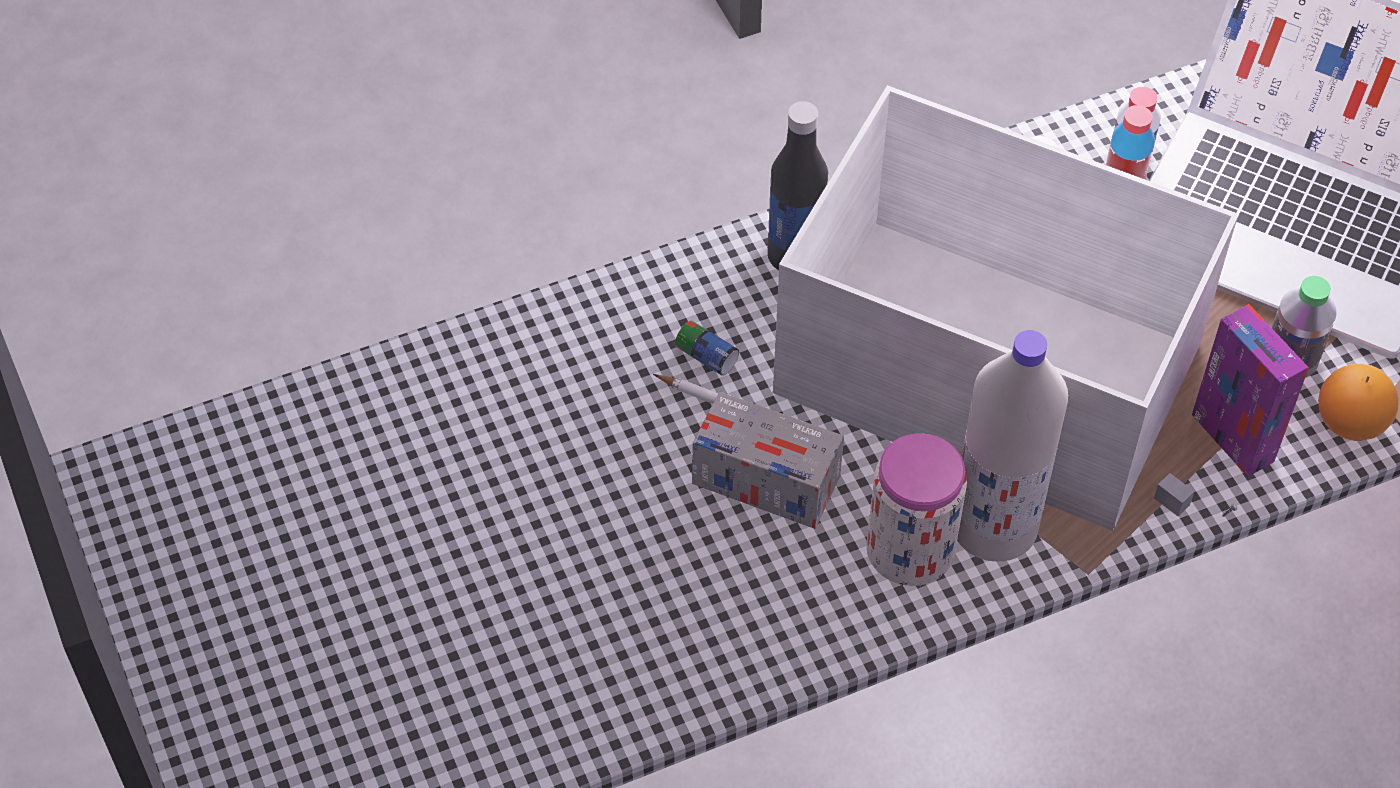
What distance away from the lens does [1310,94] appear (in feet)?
8.798

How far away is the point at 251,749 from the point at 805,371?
669 millimetres

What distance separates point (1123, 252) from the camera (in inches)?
98.70

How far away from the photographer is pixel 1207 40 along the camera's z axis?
4111 millimetres

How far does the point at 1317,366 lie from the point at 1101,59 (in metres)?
1.625

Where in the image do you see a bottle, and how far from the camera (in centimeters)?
(795, 180), 250.2 centimeters

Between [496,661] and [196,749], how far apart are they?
0.296 meters

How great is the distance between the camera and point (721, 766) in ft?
10.927

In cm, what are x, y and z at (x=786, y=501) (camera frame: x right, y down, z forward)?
(8.7, 10.8, 242.0)

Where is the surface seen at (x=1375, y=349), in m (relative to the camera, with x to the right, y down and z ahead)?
(0.716, -0.047, 2.561)

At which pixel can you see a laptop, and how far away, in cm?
(1303, 156), 270.7 cm

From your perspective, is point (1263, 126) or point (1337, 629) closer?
point (1263, 126)

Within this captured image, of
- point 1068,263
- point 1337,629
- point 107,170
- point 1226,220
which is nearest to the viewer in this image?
point 1226,220

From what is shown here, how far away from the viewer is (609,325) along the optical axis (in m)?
2.584

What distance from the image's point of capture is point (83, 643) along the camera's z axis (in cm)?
172.3

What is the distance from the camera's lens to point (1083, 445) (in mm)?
2350

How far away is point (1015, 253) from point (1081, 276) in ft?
0.247

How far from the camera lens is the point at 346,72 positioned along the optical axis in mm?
4059

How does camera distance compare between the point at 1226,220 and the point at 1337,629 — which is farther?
the point at 1337,629
